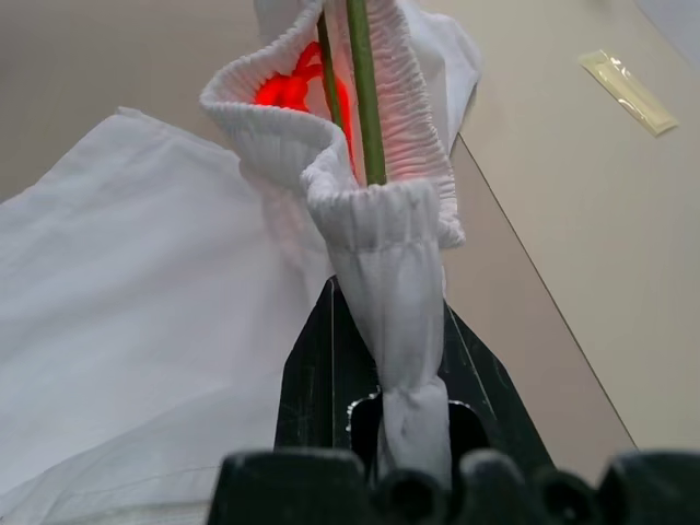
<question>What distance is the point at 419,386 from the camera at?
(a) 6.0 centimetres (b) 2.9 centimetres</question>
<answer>(a)</answer>
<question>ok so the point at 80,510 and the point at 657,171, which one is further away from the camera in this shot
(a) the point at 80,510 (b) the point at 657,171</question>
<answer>(b)</answer>
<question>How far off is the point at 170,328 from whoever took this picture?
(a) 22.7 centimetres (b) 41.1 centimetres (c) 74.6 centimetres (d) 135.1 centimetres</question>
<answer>(a)</answer>
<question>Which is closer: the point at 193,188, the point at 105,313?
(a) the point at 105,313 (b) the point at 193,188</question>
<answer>(a)</answer>
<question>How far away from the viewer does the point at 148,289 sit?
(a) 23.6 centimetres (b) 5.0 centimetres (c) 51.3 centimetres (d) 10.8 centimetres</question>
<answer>(a)</answer>
